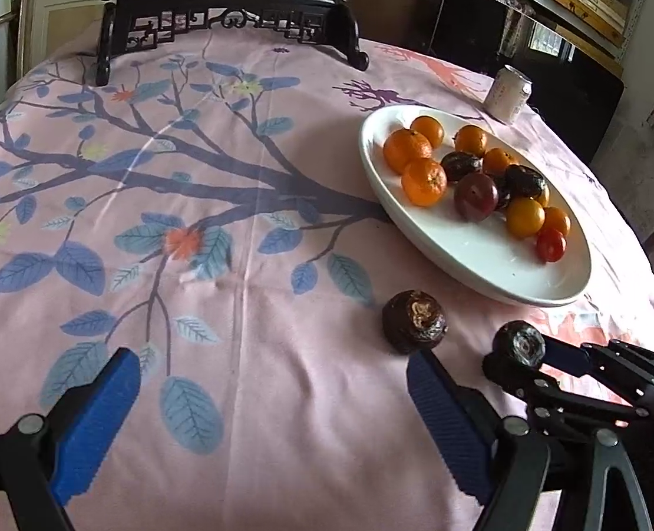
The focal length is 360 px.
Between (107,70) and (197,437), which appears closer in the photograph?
(197,437)

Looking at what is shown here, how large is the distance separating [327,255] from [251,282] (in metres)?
0.057

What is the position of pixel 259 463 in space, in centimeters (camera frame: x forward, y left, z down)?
(14.9, 2.8, 9.3)

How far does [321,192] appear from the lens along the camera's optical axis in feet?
0.905

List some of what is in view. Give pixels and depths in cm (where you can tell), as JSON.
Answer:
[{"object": "pink floral tablecloth", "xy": [154, 229], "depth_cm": 21.5}, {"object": "white plate", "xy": [478, 260]}]

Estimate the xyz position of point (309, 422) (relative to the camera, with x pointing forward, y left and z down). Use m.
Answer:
(0.169, 0.007, 0.078)

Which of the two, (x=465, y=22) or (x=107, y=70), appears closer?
(x=107, y=70)

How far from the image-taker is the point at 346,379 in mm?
189

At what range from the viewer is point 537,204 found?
290mm

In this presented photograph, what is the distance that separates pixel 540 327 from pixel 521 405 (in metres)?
0.079

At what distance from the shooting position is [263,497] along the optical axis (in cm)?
13.9

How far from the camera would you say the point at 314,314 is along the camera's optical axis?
20.9 centimetres

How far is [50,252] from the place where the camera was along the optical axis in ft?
0.592

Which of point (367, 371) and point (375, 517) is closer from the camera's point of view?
point (375, 517)

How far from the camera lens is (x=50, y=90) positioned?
287 millimetres

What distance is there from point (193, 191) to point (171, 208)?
0.024 m

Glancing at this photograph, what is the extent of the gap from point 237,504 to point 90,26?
701 mm

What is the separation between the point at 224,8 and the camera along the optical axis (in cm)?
38.9
